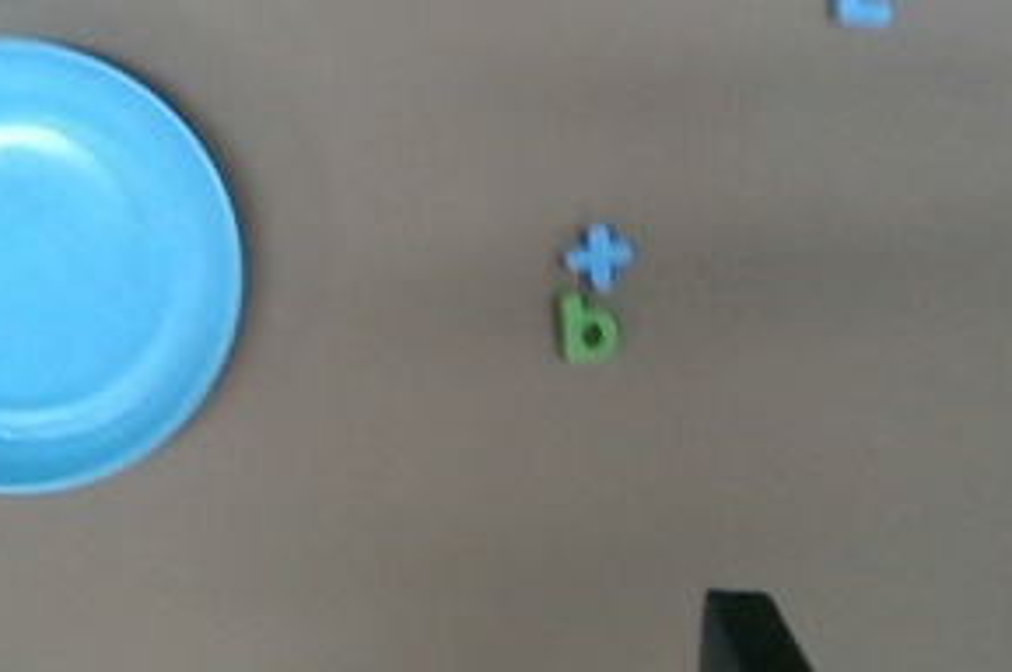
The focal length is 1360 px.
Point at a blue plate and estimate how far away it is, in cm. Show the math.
Position in the image: (5, 243)
Endpoints: (5, 40), (5, 488)
Size in the image = 488 - 40 = 448 px
Physical size ≈ 19.8 cm
Distance from the camera = focal length * physical size / size in the image = 1360 * 19.8 / 448 = 60.1 cm
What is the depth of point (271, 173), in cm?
60.9
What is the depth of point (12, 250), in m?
0.602
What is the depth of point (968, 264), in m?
0.636
